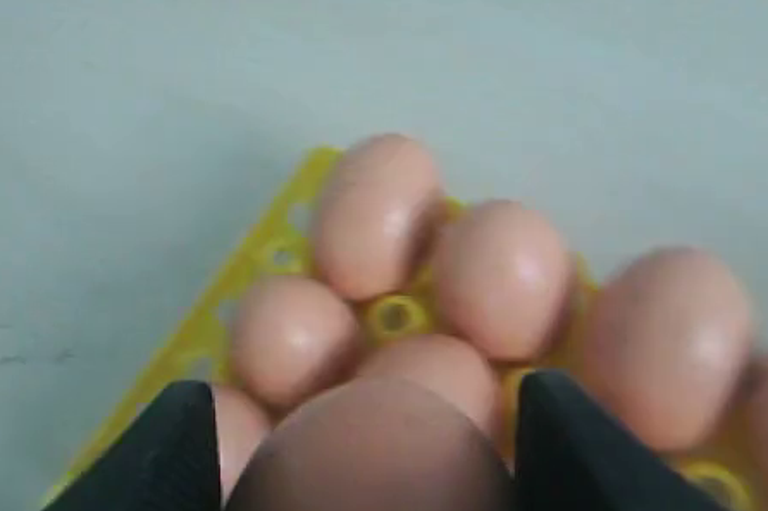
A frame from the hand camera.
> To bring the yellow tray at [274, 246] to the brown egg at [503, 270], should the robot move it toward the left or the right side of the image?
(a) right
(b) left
a
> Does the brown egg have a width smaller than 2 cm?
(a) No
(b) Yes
a
